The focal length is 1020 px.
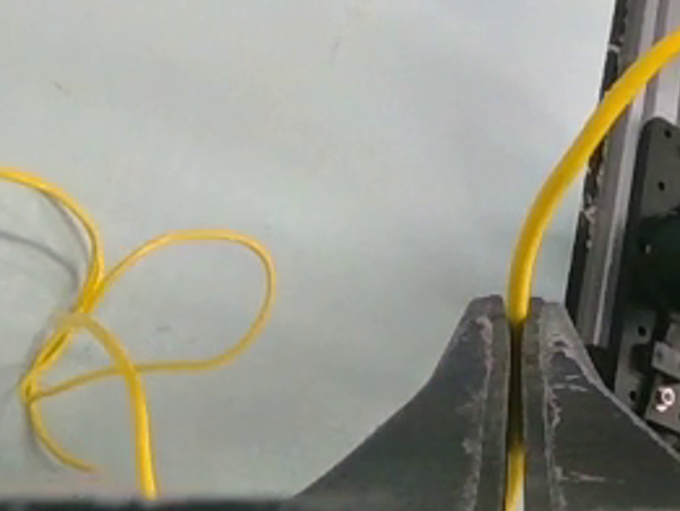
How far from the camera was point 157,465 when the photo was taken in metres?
0.457

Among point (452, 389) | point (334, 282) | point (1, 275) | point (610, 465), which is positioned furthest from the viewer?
point (334, 282)

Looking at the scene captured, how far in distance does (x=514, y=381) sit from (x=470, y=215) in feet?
1.512

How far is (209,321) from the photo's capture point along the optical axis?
0.484m

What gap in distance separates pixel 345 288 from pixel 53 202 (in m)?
0.141

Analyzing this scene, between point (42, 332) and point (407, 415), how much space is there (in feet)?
1.222

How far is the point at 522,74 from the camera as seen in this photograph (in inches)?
24.06

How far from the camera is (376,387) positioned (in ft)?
1.684

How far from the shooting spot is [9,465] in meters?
0.433

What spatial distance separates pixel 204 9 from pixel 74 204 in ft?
0.405

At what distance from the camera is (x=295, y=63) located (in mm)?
539

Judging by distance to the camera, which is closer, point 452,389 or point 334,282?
point 452,389

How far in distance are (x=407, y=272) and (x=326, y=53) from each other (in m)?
0.125

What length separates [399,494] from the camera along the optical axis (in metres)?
0.082

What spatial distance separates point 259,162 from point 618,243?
23.0 cm

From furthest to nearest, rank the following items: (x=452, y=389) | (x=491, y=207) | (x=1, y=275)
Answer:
(x=491, y=207) > (x=1, y=275) > (x=452, y=389)

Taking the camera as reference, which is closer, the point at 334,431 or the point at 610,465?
the point at 610,465

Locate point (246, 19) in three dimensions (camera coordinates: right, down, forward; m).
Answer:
(-0.047, -0.121, 0.533)

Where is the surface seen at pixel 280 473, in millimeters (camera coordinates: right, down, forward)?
(-25, 98, 481)

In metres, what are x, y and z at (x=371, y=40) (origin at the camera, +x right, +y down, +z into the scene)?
(0.018, -0.119, 0.565)

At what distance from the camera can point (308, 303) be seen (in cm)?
50.8

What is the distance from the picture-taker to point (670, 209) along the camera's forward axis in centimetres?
61.9

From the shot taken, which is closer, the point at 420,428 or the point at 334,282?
the point at 420,428
